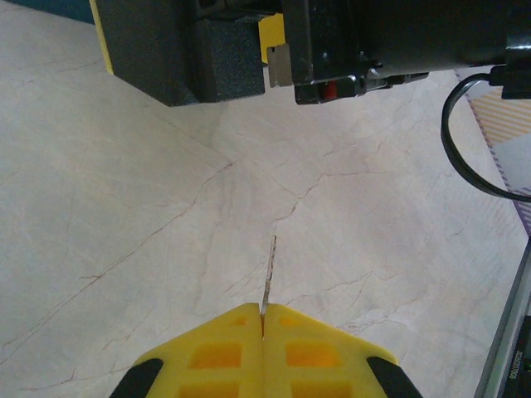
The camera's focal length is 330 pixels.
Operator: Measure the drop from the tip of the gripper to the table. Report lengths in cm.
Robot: 7.9
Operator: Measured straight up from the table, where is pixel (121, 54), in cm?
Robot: 7.0
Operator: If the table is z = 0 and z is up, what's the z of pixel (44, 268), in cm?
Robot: 0.0
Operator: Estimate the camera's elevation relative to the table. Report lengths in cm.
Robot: 15.9
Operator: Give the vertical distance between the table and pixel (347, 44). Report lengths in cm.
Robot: 11.9
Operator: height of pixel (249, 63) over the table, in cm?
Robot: 9.7
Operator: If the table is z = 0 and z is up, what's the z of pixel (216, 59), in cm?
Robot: 9.8
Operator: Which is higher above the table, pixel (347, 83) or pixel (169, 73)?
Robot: pixel (347, 83)
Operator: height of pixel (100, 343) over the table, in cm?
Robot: 0.0
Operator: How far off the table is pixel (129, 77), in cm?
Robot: 6.8
